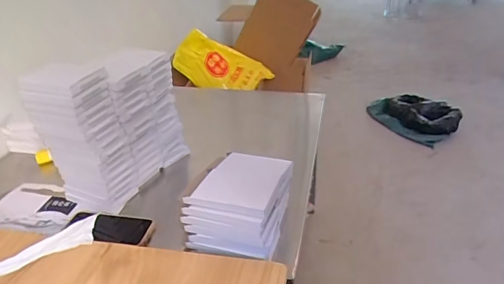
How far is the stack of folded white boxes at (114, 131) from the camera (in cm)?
85.1
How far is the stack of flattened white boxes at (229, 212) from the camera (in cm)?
69.9
